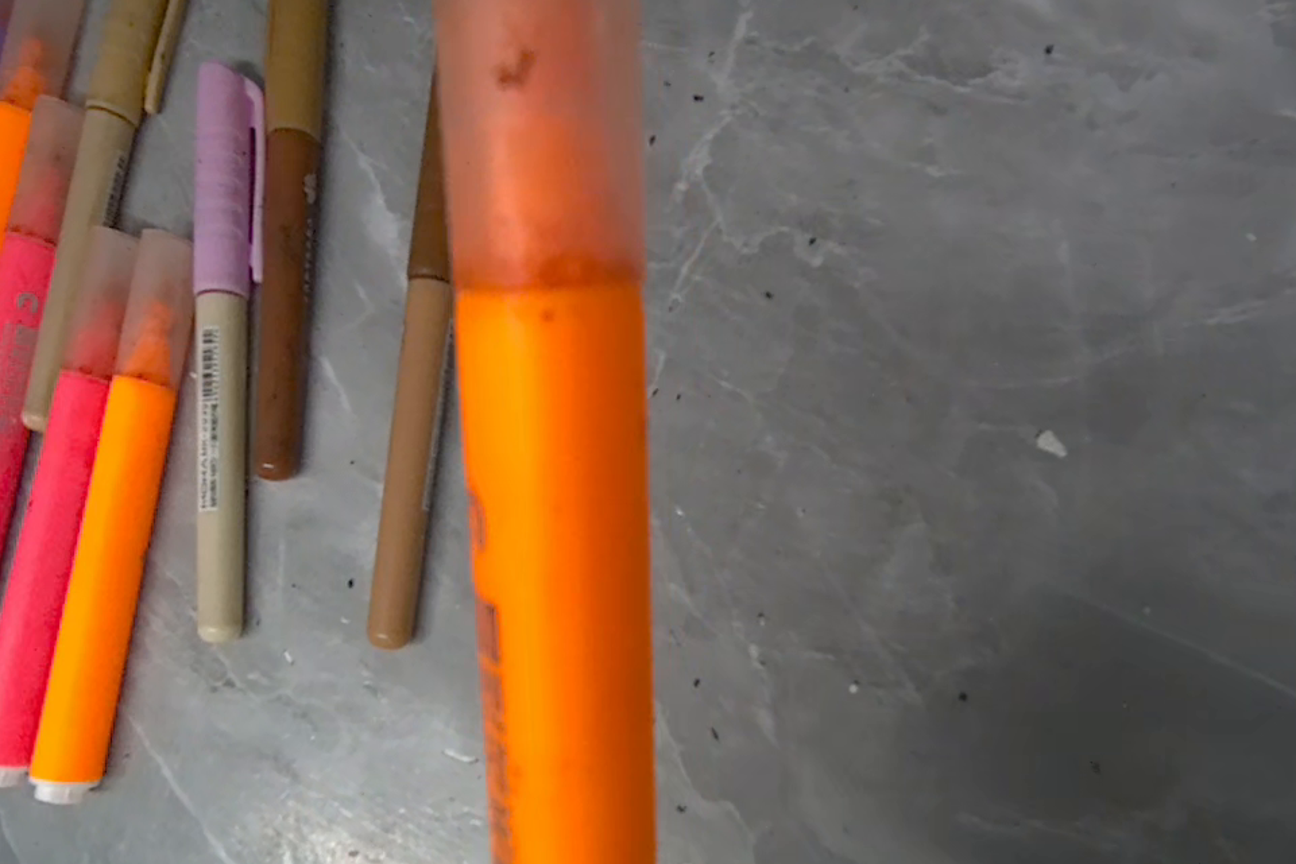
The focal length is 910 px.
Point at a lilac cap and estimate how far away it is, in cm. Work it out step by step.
Pixel: (225, 96)
Endpoints: (225, 292), (230, 67)
Size in pixels = √((230 - 225)² + (292 - 67)²) = 225 px
Real size ≈ 5.5 cm
Depth = focal length × real size / size in pixels = 910 × 5.5 / 225 = 22.2 cm
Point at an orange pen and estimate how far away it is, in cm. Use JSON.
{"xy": [46, 18], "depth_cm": 24.9}
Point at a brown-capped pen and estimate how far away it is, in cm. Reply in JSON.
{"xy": [424, 293], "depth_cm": 20.9}
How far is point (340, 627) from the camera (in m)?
0.22
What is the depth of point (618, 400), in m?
0.07
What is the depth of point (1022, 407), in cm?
18.6
